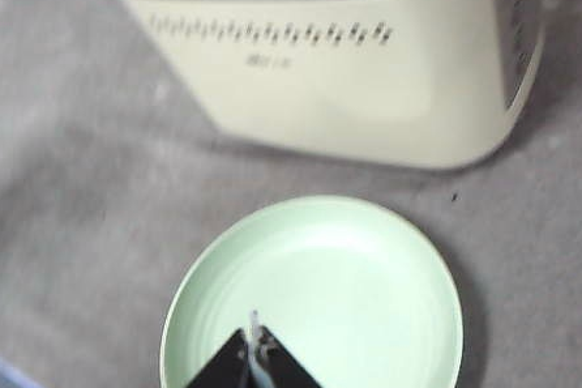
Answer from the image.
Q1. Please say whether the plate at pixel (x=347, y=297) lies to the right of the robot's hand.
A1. yep

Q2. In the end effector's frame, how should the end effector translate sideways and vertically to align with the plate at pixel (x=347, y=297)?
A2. right 6.5 cm; down 11.5 cm

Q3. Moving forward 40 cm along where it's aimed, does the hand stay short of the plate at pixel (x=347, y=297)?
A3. nope

